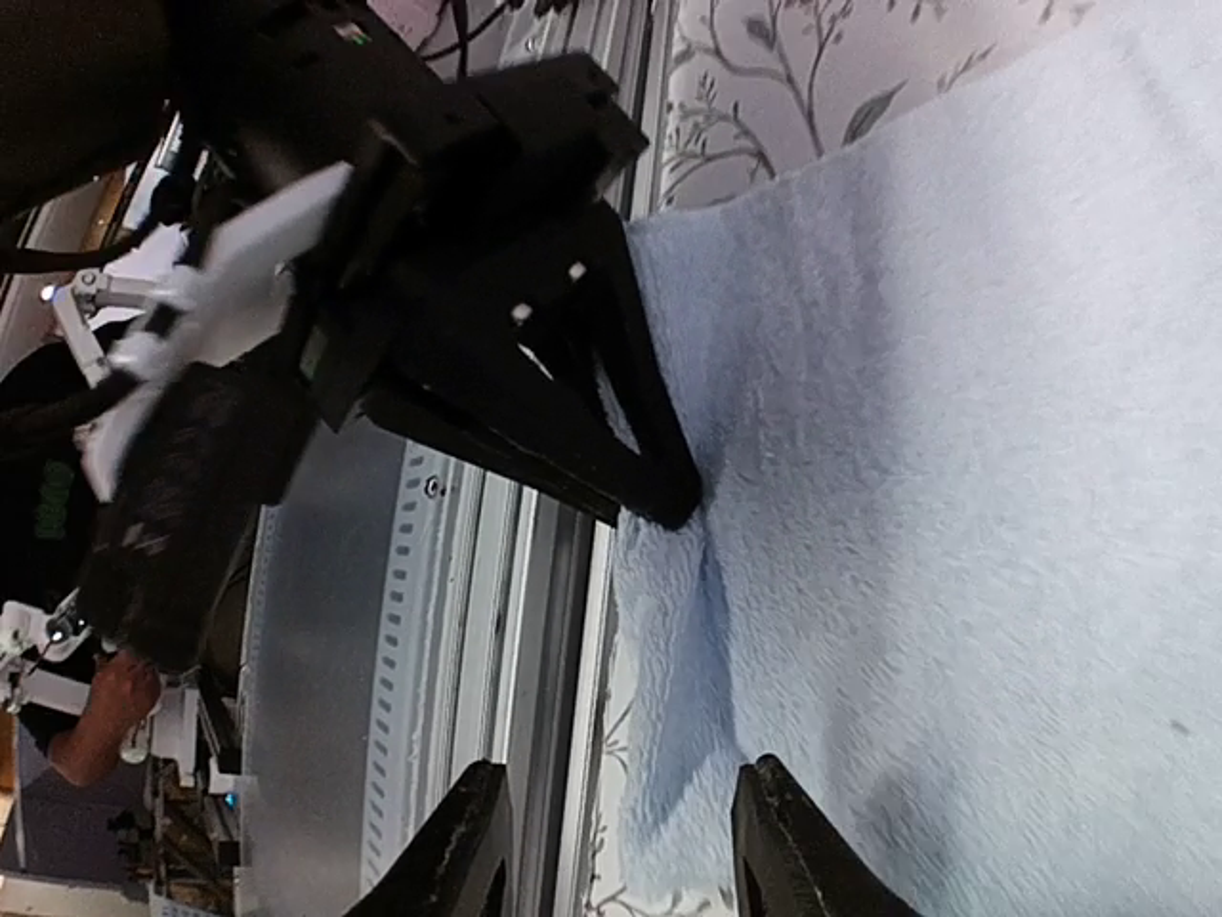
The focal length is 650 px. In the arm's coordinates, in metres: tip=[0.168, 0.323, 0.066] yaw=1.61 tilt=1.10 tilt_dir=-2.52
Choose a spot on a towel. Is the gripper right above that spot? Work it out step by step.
Towel: at (940, 587)
Spot straight below the gripper: (799, 757)
Error right in the picture ≈ 0.036 m
Error up in the picture ≈ 0.031 m
Picture right, in the arm's axes = (cos(yaw), sin(yaw)) = (cos(1.61), sin(1.61)) = (-0.039, 0.999)
Picture up, in the arm's axes = (-sin(yaw), cos(yaw)) = (-0.999, -0.039)
Move = error right × picture right + error up × picture up = 0.036 × (-0.039, 0.999) + 0.031 × (-0.999, -0.039) = (-0.032, 0.035) m
New position = tip + move = (0.168, 0.323) + (-0.032, 0.035) = (0.136, 0.358) m
Distance to move = √((-0.032)² + 0.035²) = 0.047 m
Lined up (within 0.02 m)? 0.047 ≥ 0.02, so no
